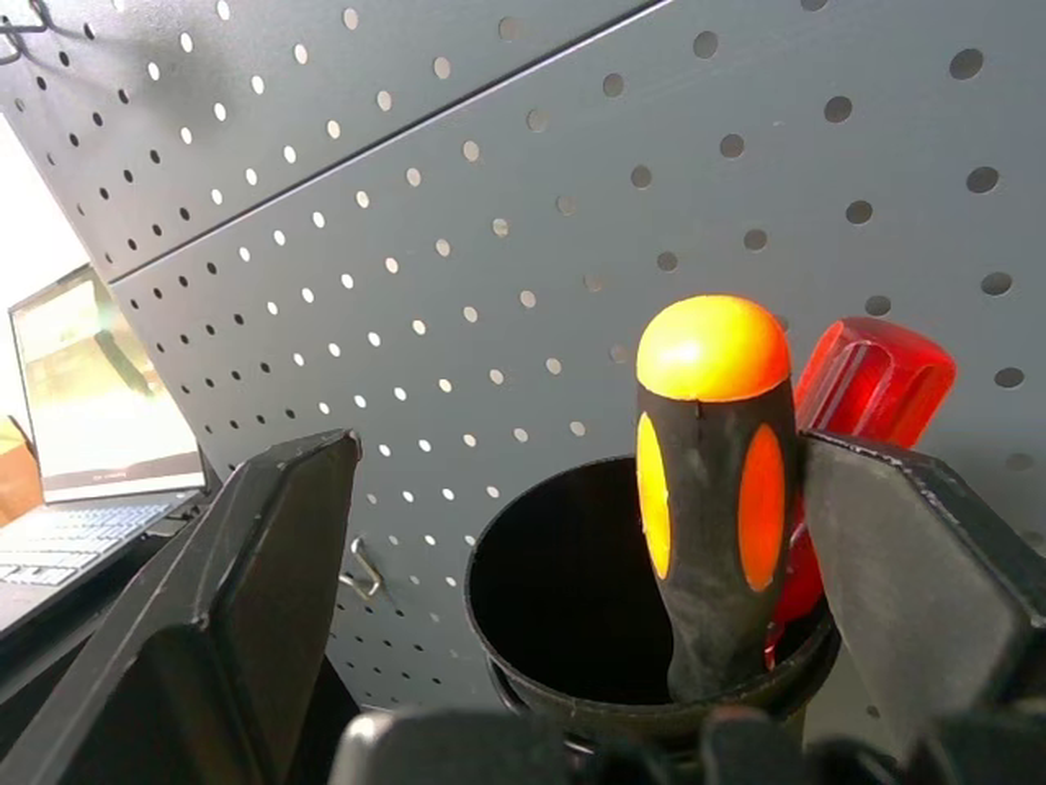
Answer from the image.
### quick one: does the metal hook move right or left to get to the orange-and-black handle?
right

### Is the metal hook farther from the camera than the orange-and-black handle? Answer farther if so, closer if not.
farther

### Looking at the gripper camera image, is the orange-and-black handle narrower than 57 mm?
yes

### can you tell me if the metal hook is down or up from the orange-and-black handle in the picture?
down

